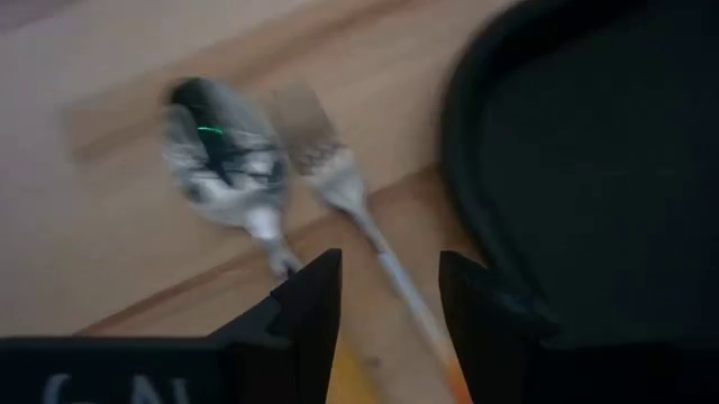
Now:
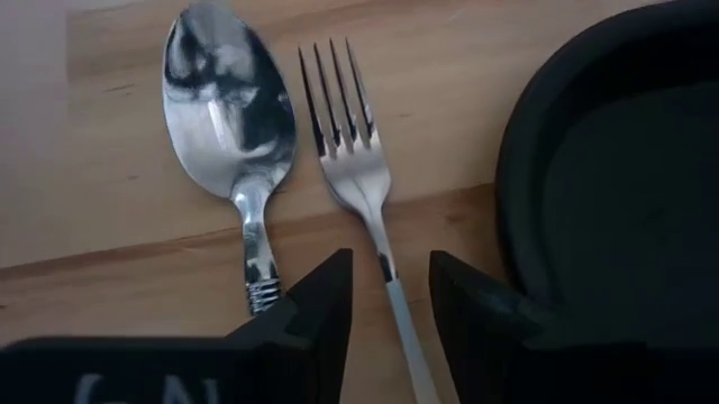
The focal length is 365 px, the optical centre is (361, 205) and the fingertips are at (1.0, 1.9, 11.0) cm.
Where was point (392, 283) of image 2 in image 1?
[387, 255]
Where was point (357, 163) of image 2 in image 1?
[334, 176]
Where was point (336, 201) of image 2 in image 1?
[328, 205]
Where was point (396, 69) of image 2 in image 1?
[345, 87]
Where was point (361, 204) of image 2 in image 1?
[346, 204]
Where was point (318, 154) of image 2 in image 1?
[304, 173]
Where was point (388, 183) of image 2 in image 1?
[361, 185]
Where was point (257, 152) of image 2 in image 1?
[260, 186]
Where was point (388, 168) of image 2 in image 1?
[358, 174]
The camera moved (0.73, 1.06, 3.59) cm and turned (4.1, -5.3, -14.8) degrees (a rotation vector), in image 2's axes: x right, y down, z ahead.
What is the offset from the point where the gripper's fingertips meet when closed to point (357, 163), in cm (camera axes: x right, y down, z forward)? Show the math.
Same point in image 1: (334, 176)
Lens distortion: small
Corrected for the turn = (334, 176) rotated by (-4.1, 5.3, 14.8) degrees = (372, 200)
Disparity in y = 200 − 163 = 37 px
Pixels from centre = 200 − 205 = -5 px
Depth = (focal length × move down − pixels from centre × move ahead) ÷ disparity = (365 × 1.06 − (-5) × 3.59) ÷ 37 = (386.9 − (-17.95)) ÷ 37 = 404.85 ÷ 37 = 10.9 cm
Right of the camera = (x − centre x) × depth ÷ focal length = (357 − 361) × 10.9 ÷ 365 = -0.1 cm
Down from the camera = (y − centre y) × depth ÷ focal length = (163 − 205) × 10.9 ÷ 365 = -1.3 cm
From the fingertips = (right, down, depth) − fingertips = (-0.1, -1.3, 10.9) − (1.0, 1.9, 11.0) = (-1.1, -3.2, -0.1) cm
Between the fingers? no
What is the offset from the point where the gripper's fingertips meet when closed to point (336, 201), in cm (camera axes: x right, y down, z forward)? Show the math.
Same point in image 1: (328, 205)
Lens distortion: small
Corrected for the turn = (328, 205) rotated by (-4.1, 5.3, 14.8) degrees = (359, 227)
Disparity in y = 227 − 201 = 26 px
Pixels from centre = 227 − 205 = 22 px
Depth = (focal length × move down − pixels from centre × move ahead) ÷ disparity = (365 × 1.06 − 22 × 3.59) ÷ 26 = (386.9 − 78.98) ÷ 26 = 307.92 ÷ 26 = 11.8 cm
Right of the camera = (x − centre x) × depth ÷ focal length = (336 − 361) × 11.8 ÷ 365 = -0.8 cm
Down from the camera = (y − centre y) × depth ÷ focal length = (201 − 205) × 11.8 ÷ 365 = -0.1 cm
From the fingertips = (right, down, depth) − fingertips = (-0.8, -0.1, 11.8) − (1.0, 1.9, 11.0) = (-1.8, -2.0, 0.8) cm
Between the fingers? maybe
